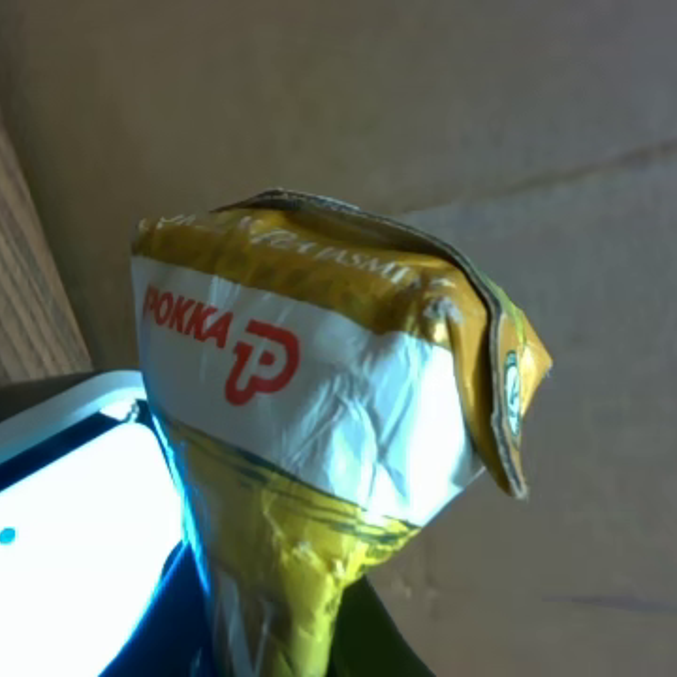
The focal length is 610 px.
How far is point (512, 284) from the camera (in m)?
0.19
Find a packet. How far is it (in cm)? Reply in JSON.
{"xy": [348, 360], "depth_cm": 7.0}
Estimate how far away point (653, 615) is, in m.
0.20
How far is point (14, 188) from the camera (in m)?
0.24
